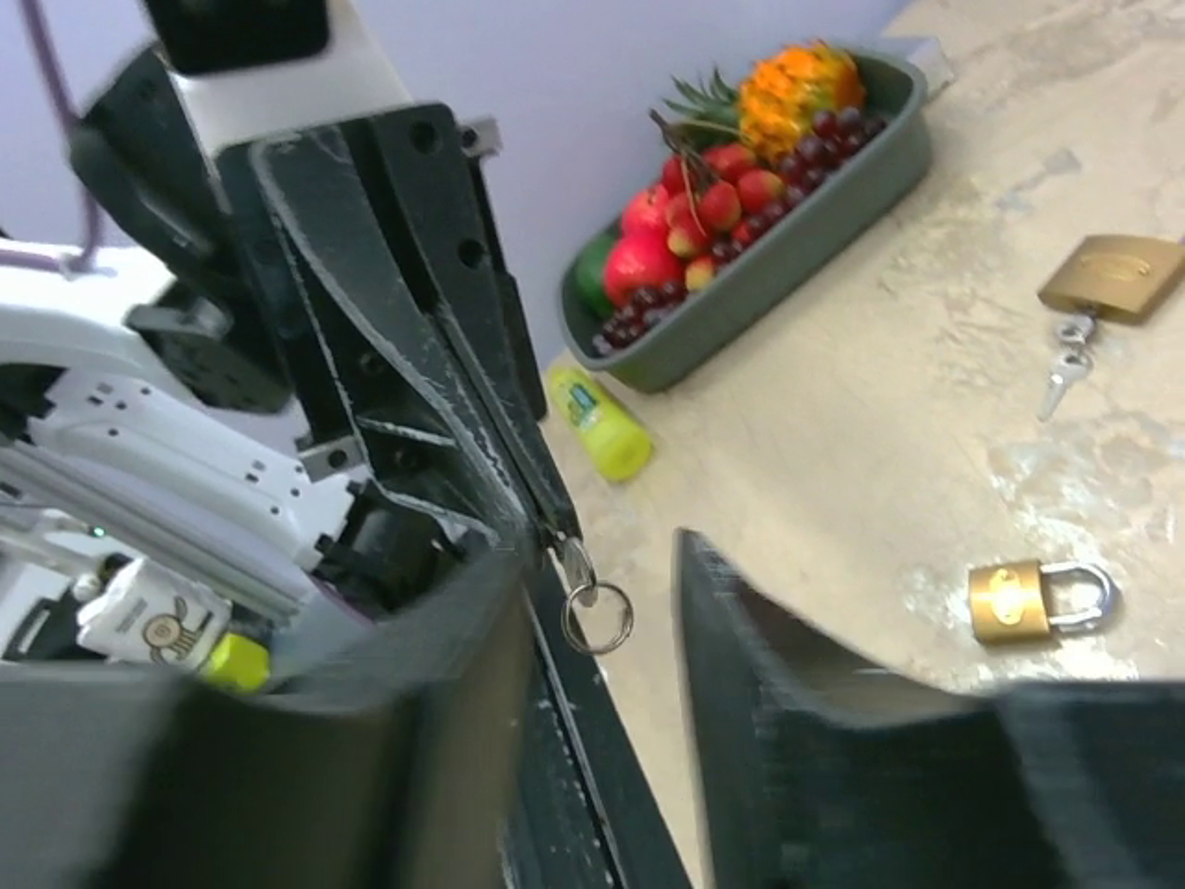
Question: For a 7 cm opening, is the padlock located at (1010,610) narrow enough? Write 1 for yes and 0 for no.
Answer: 1

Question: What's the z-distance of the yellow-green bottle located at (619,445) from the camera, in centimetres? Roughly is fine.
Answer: Maybe 58 cm.

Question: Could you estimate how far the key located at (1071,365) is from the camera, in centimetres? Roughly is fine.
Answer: The depth is 39 cm.

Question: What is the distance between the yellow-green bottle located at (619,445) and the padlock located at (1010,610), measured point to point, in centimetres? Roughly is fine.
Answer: Somewhere around 32 cm.

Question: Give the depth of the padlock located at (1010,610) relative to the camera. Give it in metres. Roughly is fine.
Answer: Roughly 0.33 m.

